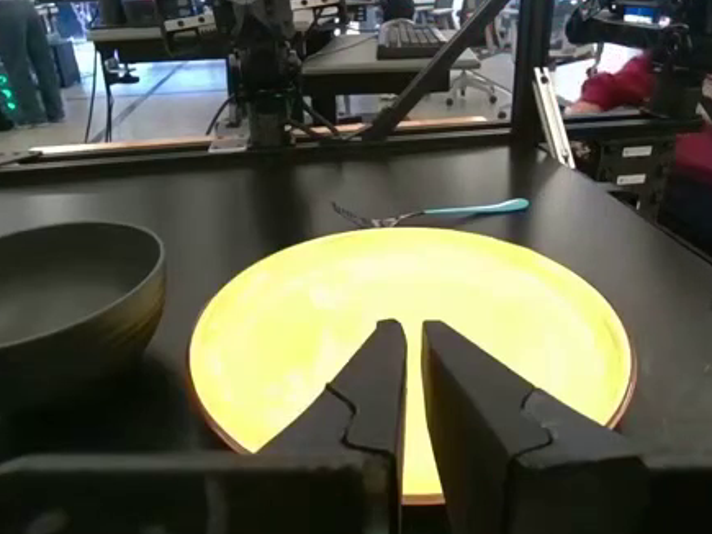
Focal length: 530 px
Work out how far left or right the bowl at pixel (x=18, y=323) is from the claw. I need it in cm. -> To line the gripper up with the bowl at pixel (x=18, y=323), it needs to move 24.6 cm left.
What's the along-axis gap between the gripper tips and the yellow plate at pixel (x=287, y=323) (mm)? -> Looking down the gripper's axis, the fingertips are behind the yellow plate at pixel (x=287, y=323) by 231 mm.
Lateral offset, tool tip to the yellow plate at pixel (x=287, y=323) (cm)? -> The left-right offset of the yellow plate at pixel (x=287, y=323) with respect to the end effector is 6.5 cm left.
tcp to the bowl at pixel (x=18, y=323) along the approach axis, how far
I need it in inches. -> In the gripper's forward direction, the gap from the tips to the bowl at pixel (x=18, y=323) measures 8.7 in.
